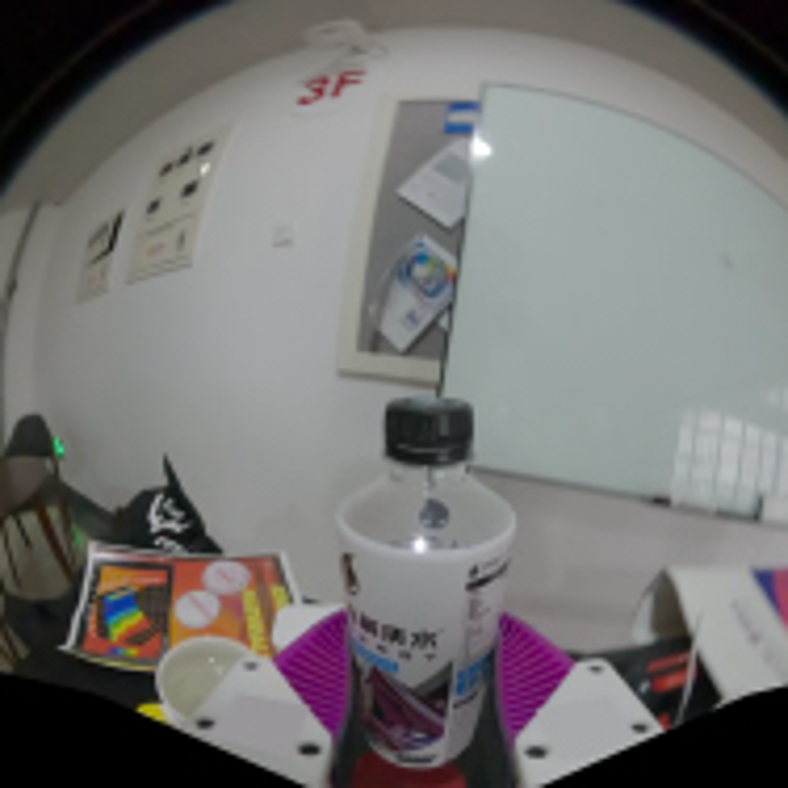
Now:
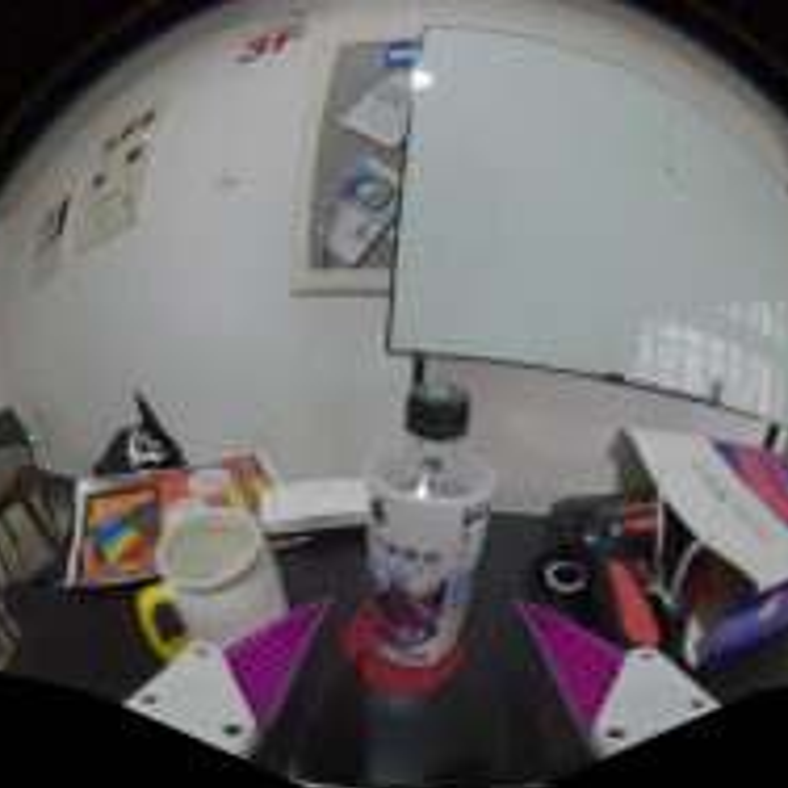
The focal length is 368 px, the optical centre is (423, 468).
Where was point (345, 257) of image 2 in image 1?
[395, 343]
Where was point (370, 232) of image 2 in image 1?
[422, 318]
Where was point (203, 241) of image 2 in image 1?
[252, 301]
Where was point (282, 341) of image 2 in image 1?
[324, 421]
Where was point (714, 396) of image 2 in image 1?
[756, 510]
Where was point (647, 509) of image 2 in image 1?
[679, 663]
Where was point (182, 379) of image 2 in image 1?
[219, 440]
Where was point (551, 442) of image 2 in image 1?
[587, 550]
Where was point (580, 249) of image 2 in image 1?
[637, 358]
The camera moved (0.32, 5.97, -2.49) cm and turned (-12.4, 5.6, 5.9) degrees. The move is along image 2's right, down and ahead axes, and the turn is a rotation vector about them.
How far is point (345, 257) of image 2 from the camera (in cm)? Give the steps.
Match in image 1: (395, 343)
Lens distortion: too large to triangulate
Depth ≈ 90.5 cm
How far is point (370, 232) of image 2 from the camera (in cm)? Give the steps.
Match in image 1: (422, 318)
Lens distortion: too large to triangulate
Depth ≈ 86.7 cm
